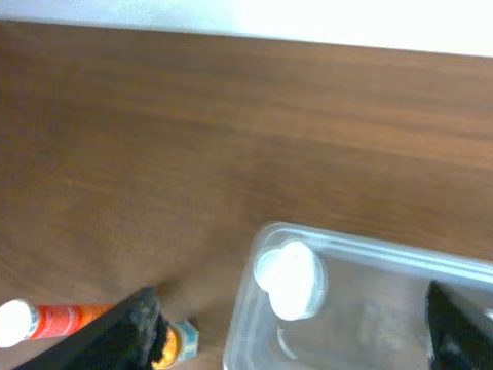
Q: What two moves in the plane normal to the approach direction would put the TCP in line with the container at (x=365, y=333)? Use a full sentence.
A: Aiming the tool tip at the container at (x=365, y=333) without moving forward requires 86 mm right and 203 mm down.
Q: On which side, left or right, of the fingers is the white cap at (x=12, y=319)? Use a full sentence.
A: In this image, the white cap at (x=12, y=319) sits on the gripper's left.
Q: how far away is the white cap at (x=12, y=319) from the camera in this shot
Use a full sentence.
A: The image puts the white cap at (x=12, y=319) at a depth of 275 mm.
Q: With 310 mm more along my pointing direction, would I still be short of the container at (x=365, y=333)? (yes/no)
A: no
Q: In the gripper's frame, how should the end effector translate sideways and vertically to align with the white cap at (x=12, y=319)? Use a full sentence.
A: In the gripper's own frame, pointing the fingers straight at the white cap at (x=12, y=319) calls for a shift of 222 mm left and 145 mm down.
